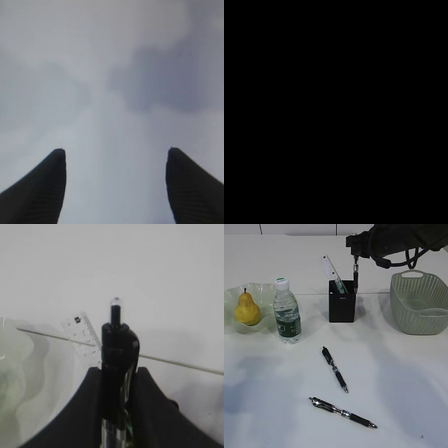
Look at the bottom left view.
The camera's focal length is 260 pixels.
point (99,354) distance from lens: 16 inches
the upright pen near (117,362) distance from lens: 4 inches
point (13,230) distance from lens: 29 inches
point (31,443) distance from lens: 3 inches
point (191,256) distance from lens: 19 inches
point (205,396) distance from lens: 13 inches
